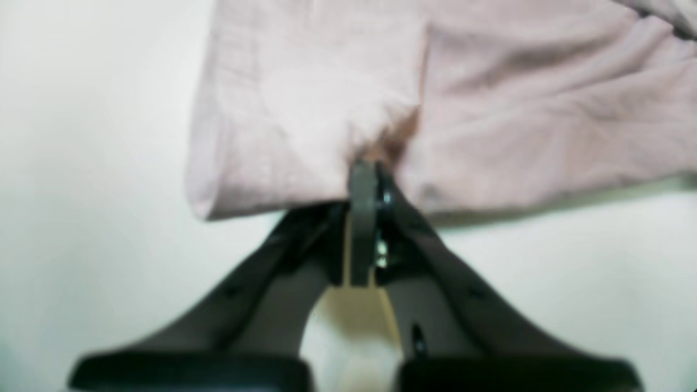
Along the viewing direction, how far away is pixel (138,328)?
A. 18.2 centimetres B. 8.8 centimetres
A
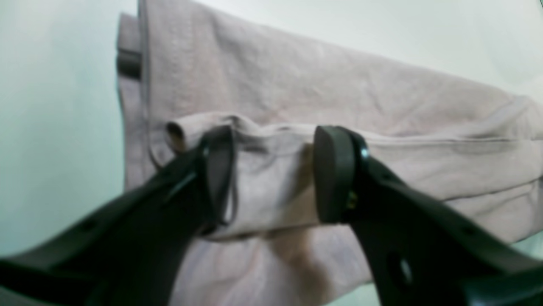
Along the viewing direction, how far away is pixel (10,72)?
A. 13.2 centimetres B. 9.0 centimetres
B
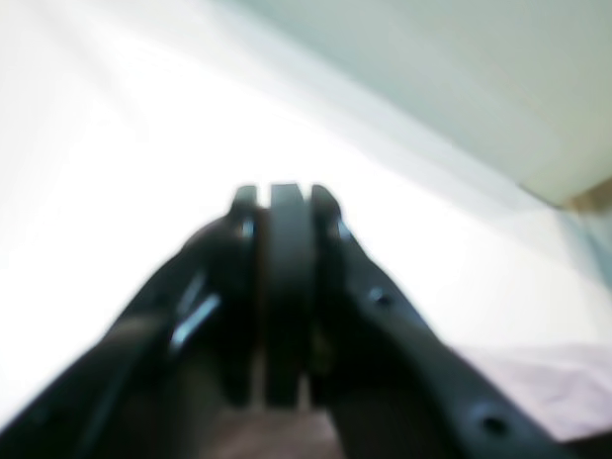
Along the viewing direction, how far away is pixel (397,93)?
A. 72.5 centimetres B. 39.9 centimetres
A
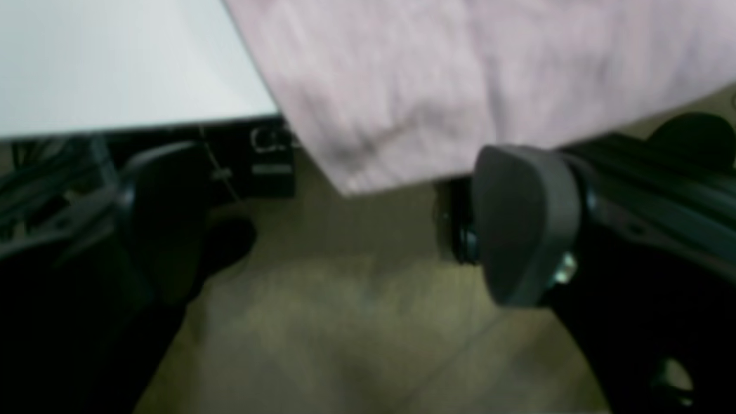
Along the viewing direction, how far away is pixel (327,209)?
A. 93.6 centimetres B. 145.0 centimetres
A
